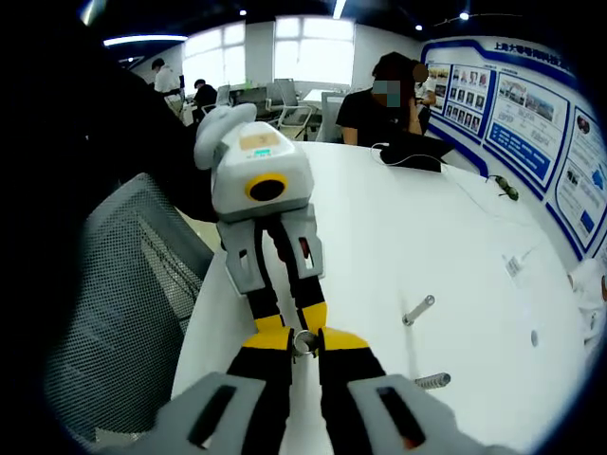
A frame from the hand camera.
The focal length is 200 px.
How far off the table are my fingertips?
3.6 inches
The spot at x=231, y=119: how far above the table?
7.8 inches
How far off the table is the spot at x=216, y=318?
0.0 inches
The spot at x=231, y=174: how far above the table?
6.8 inches
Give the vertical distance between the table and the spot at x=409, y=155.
1.5 inches
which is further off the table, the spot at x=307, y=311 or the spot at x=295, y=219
the spot at x=295, y=219
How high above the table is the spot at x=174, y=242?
1.8 inches
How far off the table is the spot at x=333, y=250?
0.0 inches
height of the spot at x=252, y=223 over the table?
4.6 inches
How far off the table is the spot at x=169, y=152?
6.1 inches
